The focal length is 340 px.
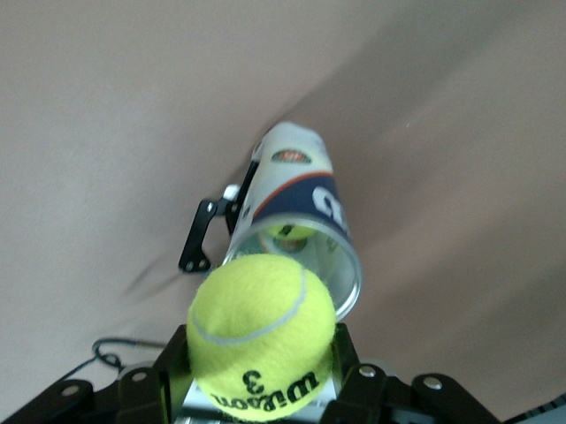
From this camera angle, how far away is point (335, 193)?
0.218m

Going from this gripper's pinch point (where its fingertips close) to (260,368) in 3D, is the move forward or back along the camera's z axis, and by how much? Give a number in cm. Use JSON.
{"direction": "back", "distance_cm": 4.8}

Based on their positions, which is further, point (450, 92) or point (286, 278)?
point (450, 92)

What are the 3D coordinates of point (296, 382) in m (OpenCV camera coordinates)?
(0.004, 0.059, 0.119)

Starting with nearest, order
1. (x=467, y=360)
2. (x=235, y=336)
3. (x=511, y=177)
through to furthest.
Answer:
(x=235, y=336)
(x=511, y=177)
(x=467, y=360)

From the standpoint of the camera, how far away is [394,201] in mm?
399

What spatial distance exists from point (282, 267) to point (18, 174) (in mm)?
362

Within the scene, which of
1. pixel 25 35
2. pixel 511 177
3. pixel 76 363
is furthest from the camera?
pixel 76 363

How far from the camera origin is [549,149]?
0.374 meters

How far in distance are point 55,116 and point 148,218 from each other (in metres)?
0.136

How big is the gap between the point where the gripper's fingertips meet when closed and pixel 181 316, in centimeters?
34.5

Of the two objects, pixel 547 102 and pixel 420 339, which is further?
pixel 420 339

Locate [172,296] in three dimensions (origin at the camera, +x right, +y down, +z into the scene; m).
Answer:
(-0.148, 0.110, 0.451)

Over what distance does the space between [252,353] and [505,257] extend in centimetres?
45.0

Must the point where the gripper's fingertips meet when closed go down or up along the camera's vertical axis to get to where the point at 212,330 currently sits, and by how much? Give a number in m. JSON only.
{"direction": "up", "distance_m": 0.018}

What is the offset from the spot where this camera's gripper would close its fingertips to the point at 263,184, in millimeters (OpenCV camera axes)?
(-3, -78, 47)

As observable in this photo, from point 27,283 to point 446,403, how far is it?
50.4cm

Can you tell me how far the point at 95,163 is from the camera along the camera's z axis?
35.5 centimetres

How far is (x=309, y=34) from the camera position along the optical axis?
0.306 meters

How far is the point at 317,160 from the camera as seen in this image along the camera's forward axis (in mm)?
245

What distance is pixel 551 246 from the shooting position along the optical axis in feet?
1.458

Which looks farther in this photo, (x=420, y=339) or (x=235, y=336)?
(x=420, y=339)

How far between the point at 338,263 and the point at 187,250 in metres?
0.111

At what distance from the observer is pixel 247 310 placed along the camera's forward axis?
0.396 ft

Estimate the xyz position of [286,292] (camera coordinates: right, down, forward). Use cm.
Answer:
(0.0, 2.9, 12.6)

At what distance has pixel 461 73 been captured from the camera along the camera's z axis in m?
0.329

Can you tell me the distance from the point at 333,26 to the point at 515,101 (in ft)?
0.663
